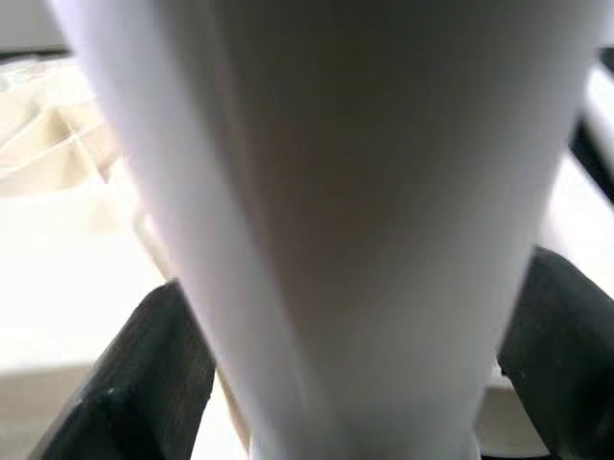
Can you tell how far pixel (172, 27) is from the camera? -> Roughly 7.0 cm
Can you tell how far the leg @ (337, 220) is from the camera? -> Roughly 4.6 cm
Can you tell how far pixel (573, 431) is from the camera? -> Roughly 6.2 cm
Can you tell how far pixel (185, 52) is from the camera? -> Roughly 6.6 cm
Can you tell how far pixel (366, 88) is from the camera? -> Roughly 3.9 cm
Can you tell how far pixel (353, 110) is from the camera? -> Roughly 4.0 cm
